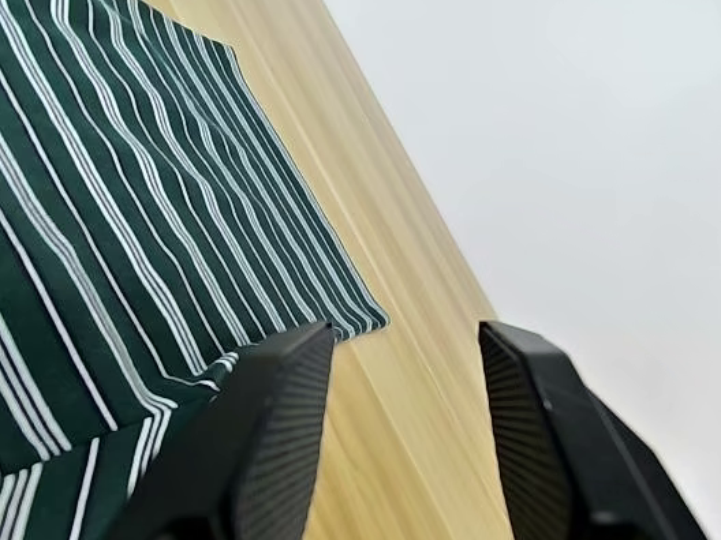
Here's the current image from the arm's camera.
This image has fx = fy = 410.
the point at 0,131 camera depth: 177 millimetres
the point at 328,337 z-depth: 95 millimetres
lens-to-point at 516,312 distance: 715 millimetres
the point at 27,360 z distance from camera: 140 millimetres
